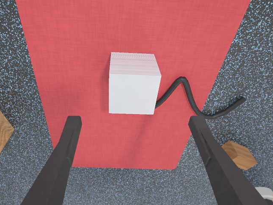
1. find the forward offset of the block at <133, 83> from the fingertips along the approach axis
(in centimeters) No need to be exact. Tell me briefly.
Approximately 4 cm.
